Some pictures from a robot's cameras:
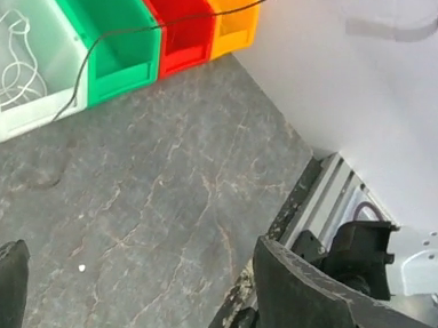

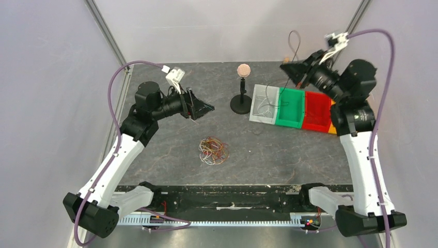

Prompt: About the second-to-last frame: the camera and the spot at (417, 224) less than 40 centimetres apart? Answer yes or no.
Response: No.

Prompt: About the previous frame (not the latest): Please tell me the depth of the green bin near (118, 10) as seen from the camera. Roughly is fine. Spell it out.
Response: Sixty centimetres.

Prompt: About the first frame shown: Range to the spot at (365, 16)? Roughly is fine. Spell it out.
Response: Seventy-six centimetres.

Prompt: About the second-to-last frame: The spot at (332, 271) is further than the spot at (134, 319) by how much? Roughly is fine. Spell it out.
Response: Eight centimetres.

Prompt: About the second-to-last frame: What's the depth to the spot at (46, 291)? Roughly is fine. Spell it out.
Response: Forty-four centimetres.

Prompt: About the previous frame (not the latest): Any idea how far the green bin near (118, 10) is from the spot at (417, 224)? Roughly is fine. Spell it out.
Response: Sixty-three centimetres.

